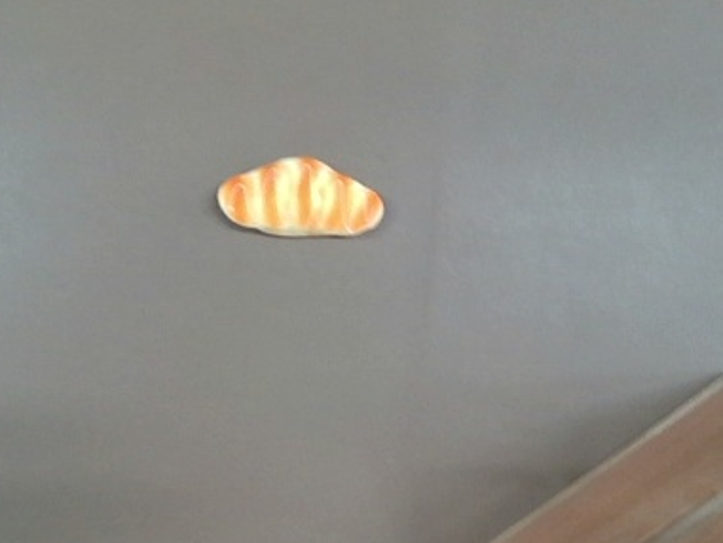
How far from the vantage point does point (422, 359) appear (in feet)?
2.10

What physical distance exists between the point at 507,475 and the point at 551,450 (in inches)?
1.71

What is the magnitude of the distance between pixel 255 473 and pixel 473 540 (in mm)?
200

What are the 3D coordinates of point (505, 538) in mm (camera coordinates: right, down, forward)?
(124, 230, 630)

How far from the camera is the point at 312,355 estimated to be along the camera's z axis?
2.068 feet

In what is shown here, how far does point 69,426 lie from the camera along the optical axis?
1.988 feet

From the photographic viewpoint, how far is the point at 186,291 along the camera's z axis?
2.036ft

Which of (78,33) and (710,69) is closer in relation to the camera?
(78,33)

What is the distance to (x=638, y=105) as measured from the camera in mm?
664

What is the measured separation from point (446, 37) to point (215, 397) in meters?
0.36

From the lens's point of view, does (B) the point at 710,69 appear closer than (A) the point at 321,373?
No

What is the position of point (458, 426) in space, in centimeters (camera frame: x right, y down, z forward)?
(8.3, 13.5, 64.1)

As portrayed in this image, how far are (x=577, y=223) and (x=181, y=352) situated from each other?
0.36 m

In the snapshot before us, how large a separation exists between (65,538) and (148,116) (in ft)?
1.22

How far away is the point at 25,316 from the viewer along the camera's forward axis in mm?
605

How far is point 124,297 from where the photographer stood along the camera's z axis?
615 mm

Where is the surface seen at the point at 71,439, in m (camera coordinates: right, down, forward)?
(-0.252, 0.145, 0.606)

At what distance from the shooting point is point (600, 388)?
65.5cm

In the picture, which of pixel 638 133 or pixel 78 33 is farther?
pixel 638 133

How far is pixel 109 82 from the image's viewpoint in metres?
0.62

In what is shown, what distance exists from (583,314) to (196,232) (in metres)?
0.34
